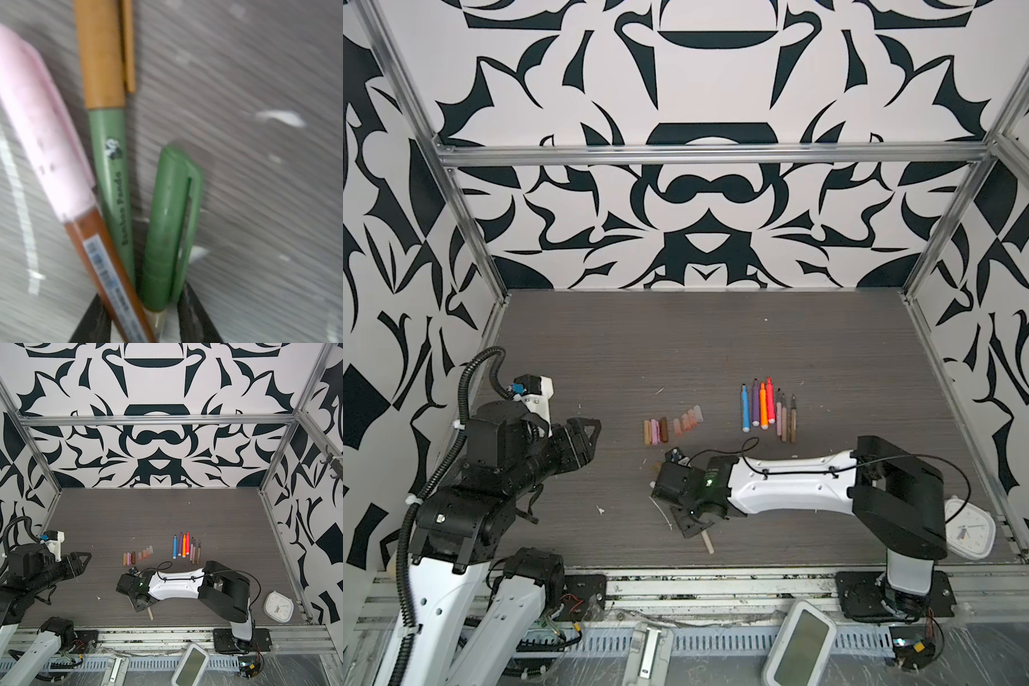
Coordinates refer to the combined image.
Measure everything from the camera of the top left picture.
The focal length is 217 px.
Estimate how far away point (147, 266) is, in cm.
8.1
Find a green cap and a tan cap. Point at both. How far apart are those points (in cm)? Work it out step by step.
Green cap: pixel (170, 224), depth ≈ 7.6 cm
Tan cap: pixel (99, 39), depth ≈ 6.5 cm
Offset across the image ≈ 5.9 cm
Depth offset = 7.6 − 6.5 = 1.1 cm
Straight-line distance = √(offset across the image² + depth offset²) = √(5.9² + 1.1²) = 6.0 cm
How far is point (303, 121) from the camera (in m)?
0.08
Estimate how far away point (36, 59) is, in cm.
7.1
